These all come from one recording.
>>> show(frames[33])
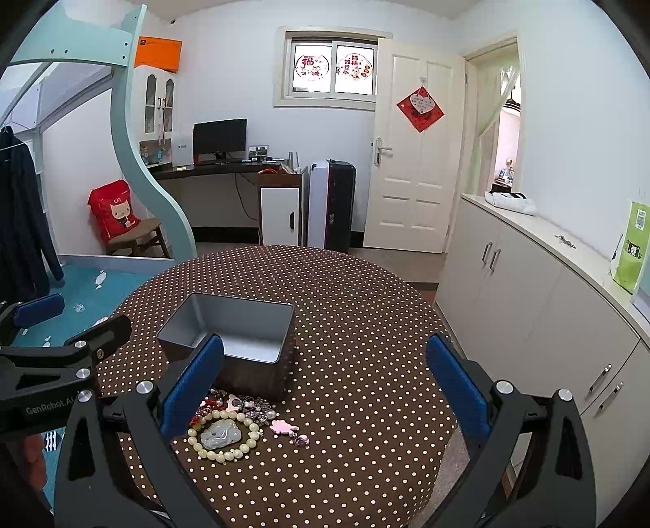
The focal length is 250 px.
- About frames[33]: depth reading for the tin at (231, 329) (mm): 328
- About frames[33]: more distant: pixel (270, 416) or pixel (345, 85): pixel (345, 85)
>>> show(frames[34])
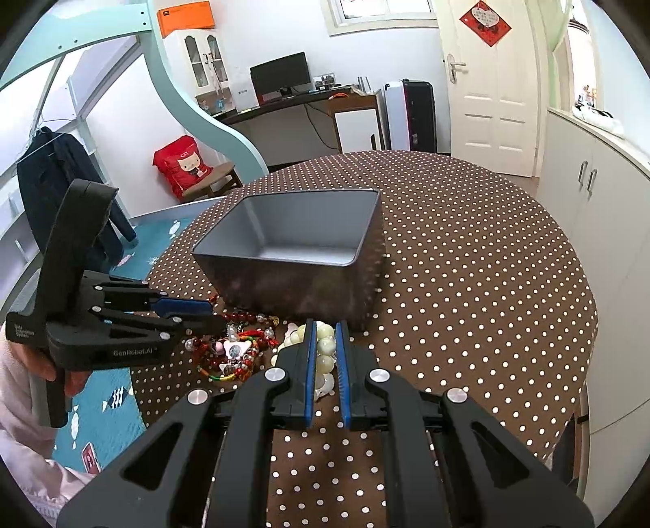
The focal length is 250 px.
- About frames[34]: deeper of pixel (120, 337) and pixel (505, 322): pixel (505, 322)
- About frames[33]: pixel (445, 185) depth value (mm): 2039
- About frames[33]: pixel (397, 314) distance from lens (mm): 395
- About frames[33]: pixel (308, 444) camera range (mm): 200
